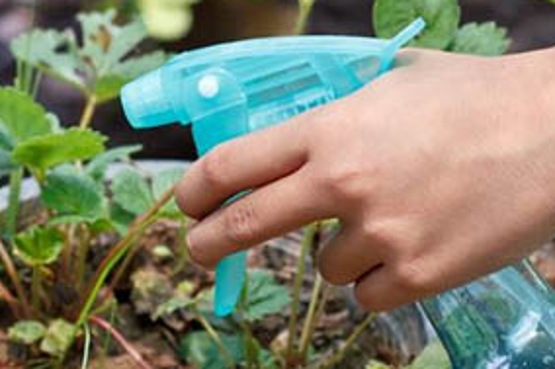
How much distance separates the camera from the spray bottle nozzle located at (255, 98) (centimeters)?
90.9 centimeters
